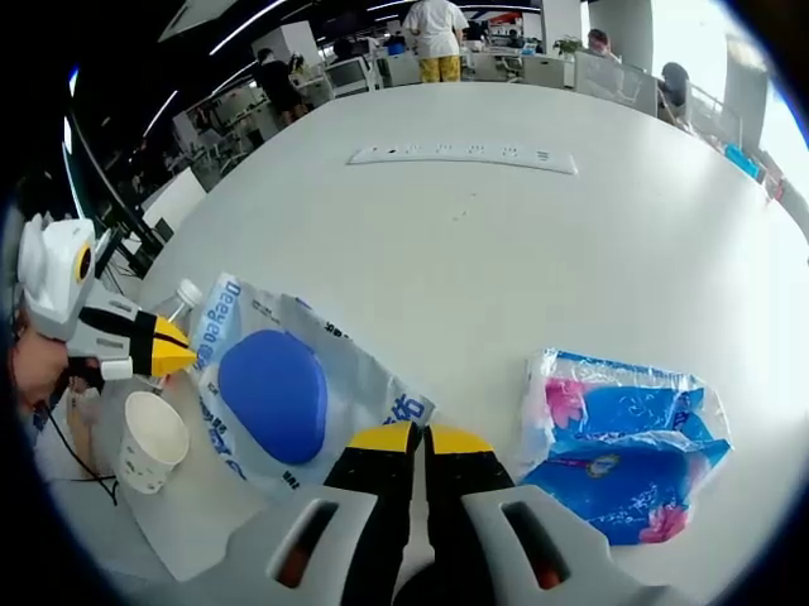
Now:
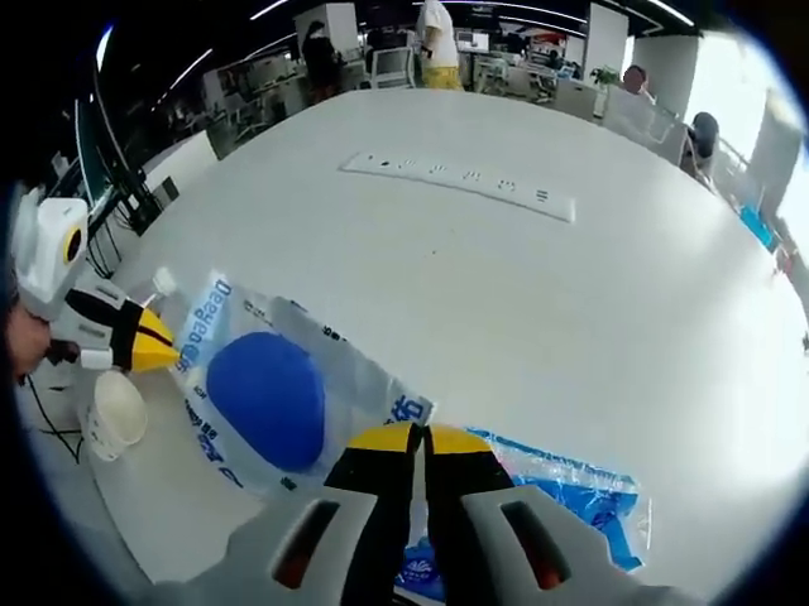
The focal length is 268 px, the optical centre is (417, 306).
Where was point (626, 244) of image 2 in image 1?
[627, 187]
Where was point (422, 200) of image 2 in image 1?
[438, 173]
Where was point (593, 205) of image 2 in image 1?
[590, 159]
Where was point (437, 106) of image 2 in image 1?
[425, 97]
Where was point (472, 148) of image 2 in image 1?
[469, 126]
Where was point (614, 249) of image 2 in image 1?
[619, 192]
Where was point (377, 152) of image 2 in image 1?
[380, 142]
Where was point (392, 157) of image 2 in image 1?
[398, 144]
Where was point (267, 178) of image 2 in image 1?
[276, 182]
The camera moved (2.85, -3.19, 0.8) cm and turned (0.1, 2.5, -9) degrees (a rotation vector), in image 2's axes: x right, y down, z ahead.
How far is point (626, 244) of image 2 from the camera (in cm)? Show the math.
Match in image 1: (627, 187)
Lens distortion: too large to triangulate
Depth by eye: about 22.1 cm
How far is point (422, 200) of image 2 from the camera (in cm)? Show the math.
Match in image 1: (438, 173)
Lens distortion: too large to triangulate
Depth by eye: about 26.1 cm
